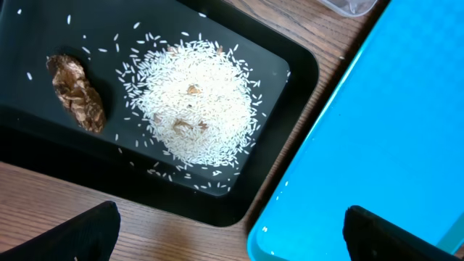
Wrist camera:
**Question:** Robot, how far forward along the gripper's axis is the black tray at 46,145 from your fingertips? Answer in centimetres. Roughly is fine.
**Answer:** roughly 12 centimetres

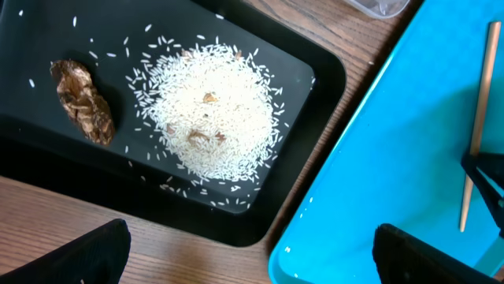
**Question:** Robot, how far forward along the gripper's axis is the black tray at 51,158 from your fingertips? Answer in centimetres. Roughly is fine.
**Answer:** roughly 12 centimetres

